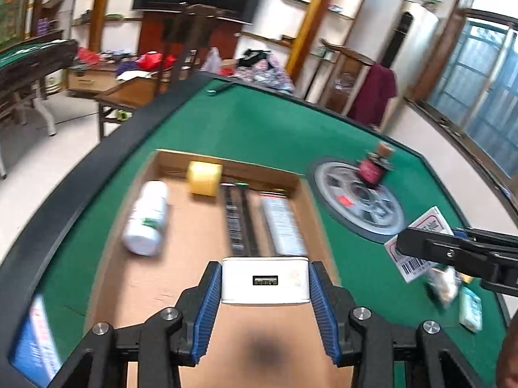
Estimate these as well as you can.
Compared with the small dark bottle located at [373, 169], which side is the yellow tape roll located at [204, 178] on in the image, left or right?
Left.
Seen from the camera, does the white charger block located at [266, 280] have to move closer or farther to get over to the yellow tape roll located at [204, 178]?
Farther.
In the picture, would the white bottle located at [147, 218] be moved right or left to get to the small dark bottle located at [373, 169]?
Right.
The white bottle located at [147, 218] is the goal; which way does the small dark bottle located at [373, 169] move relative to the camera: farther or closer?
Closer.
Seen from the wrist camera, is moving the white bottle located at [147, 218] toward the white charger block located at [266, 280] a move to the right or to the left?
Right.
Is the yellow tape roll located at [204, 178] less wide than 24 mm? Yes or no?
No.
